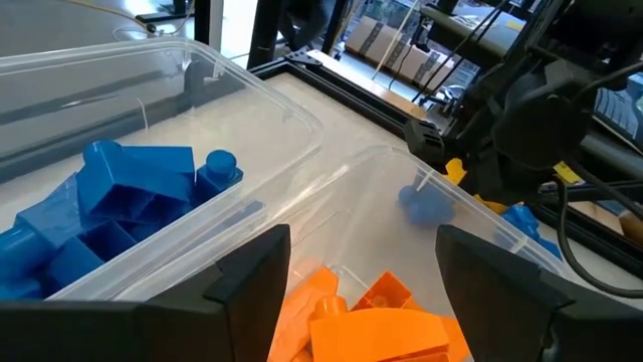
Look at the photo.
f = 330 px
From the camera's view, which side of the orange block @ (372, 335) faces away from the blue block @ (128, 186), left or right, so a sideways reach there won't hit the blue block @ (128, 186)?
right
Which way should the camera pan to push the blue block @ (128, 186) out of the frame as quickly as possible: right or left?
right
